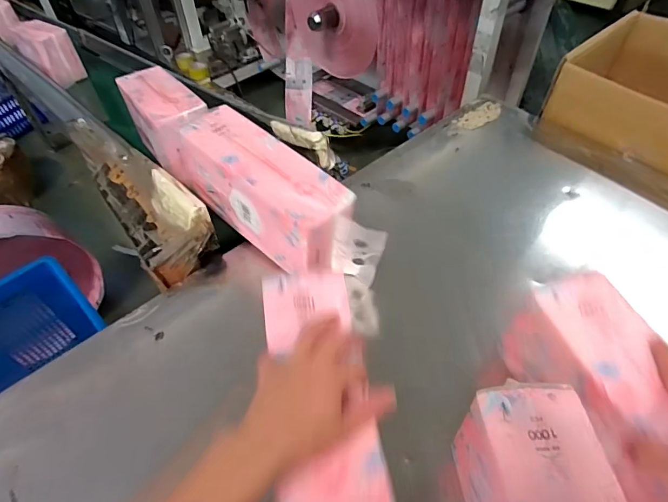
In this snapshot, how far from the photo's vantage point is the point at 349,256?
57.8 cm

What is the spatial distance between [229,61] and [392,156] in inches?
80.52

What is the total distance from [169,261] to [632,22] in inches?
41.78

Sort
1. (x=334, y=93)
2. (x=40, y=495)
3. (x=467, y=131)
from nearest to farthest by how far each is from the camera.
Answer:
1. (x=40, y=495)
2. (x=467, y=131)
3. (x=334, y=93)

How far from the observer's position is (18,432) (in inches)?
19.59

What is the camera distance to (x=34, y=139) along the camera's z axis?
2279mm

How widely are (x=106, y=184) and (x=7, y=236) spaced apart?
0.69 metres

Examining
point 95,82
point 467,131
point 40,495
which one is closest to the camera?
point 40,495

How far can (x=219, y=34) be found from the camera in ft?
8.11

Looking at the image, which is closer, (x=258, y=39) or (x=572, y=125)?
(x=572, y=125)

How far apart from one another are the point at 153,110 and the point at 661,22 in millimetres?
1029

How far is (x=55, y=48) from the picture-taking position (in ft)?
3.89

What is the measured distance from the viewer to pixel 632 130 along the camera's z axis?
76.6 centimetres

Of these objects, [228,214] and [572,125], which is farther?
[572,125]

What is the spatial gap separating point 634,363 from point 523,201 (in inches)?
15.62

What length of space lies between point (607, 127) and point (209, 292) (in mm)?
765

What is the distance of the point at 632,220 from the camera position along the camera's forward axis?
0.67 m

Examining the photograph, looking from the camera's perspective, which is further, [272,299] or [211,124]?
[211,124]

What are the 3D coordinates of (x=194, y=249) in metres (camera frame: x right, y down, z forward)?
(-0.201, -0.003, 0.619)

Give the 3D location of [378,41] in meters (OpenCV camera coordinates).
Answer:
(0.170, -0.808, 1.654)

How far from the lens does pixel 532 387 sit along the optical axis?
378 millimetres

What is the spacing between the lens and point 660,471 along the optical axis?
337 mm

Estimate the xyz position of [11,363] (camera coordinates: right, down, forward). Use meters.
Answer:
(-0.888, 0.310, 1.180)
